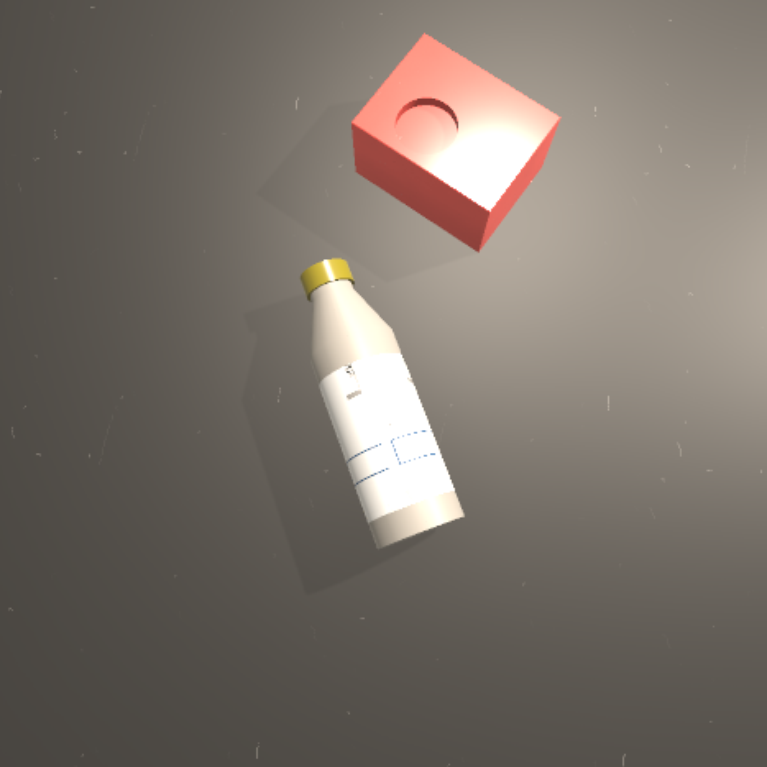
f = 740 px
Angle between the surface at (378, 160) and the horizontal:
90°
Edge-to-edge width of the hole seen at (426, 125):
3.7 centimeters
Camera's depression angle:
76°
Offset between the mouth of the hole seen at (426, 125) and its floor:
0.7 centimeters
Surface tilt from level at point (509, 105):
0°
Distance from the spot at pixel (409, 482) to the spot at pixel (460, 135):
20.2 centimeters
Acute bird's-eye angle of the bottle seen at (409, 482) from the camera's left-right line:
70°
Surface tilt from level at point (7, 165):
0°
